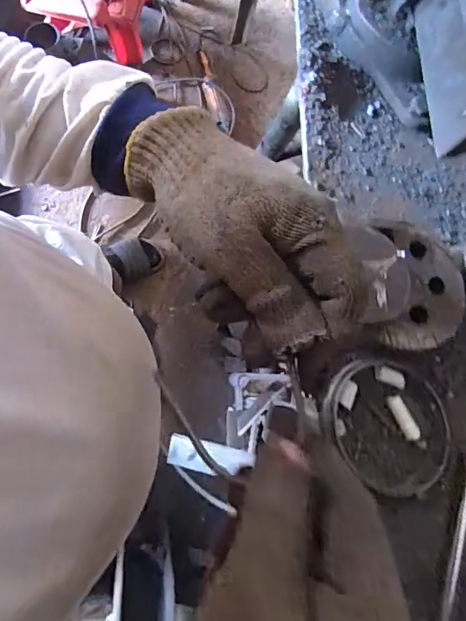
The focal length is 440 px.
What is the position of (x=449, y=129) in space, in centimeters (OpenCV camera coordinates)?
(18.2, -15.6, 37.0)

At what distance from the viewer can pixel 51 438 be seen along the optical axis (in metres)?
0.244

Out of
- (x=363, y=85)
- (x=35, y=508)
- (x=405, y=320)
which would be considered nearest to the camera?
(x=35, y=508)

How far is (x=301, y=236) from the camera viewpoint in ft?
0.706

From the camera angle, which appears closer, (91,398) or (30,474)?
(30,474)

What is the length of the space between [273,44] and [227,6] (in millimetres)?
229

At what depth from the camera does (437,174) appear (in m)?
0.460

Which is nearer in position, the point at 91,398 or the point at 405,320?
the point at 91,398

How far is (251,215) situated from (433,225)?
0.313 metres

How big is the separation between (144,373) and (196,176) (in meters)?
0.177

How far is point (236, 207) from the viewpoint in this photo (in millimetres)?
208

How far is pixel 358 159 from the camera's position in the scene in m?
0.445

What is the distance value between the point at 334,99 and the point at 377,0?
10.8 centimetres

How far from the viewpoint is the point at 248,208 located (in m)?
0.208

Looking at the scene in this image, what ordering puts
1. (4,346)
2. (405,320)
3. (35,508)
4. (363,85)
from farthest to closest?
(363,85) > (405,320) > (35,508) > (4,346)

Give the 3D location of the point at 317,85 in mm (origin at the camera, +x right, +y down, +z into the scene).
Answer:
(89, -234, 425)

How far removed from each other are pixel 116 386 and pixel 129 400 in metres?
0.016

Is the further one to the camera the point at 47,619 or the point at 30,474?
the point at 47,619

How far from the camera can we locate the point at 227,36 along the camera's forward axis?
134.9cm

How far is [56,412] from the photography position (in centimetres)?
24.5

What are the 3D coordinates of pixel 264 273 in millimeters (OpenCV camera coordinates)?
(14, -21, 219)

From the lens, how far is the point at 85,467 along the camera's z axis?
0.892 feet

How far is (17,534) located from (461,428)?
1.152ft
